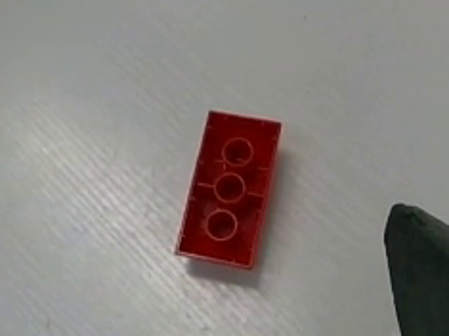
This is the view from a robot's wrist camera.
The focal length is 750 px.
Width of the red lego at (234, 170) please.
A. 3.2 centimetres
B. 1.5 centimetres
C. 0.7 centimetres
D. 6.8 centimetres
A
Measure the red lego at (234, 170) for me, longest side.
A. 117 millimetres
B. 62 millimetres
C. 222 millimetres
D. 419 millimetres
B
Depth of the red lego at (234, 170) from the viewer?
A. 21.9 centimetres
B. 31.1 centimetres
B
